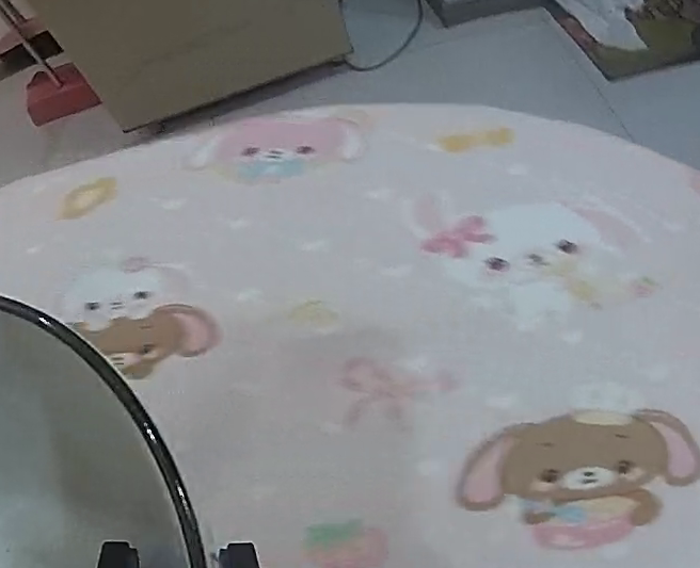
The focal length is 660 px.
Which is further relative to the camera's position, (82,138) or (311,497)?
(82,138)

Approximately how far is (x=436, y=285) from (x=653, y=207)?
112mm

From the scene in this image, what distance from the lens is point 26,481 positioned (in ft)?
0.375

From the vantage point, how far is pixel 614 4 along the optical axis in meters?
1.351

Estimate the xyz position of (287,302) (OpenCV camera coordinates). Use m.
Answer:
(-0.027, 0.008, 0.279)

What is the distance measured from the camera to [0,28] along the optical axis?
1366 mm

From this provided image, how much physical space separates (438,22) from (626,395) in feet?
4.360

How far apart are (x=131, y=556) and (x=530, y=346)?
0.194 meters

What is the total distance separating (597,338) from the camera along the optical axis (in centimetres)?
25.3

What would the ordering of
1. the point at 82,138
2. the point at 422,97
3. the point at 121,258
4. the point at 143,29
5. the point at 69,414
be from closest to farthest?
the point at 69,414 < the point at 121,258 < the point at 143,29 < the point at 422,97 < the point at 82,138

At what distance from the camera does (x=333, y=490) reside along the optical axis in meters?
0.237

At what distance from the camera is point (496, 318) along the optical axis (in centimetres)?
26.3

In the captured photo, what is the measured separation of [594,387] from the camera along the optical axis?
0.243m

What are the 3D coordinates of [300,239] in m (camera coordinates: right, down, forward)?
(-0.022, -0.020, 0.295)

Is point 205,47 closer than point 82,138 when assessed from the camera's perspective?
Yes

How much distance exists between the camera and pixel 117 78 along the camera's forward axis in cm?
120.6

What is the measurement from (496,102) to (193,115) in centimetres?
63.7

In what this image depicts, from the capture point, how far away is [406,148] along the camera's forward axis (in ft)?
1.024

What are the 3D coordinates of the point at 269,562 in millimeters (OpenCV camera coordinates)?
(-27, 103, 226)

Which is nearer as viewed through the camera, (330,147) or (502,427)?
(502,427)

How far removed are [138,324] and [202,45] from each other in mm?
1051

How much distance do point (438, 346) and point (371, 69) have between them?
120.0 centimetres

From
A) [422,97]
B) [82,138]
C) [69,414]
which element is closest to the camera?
[69,414]
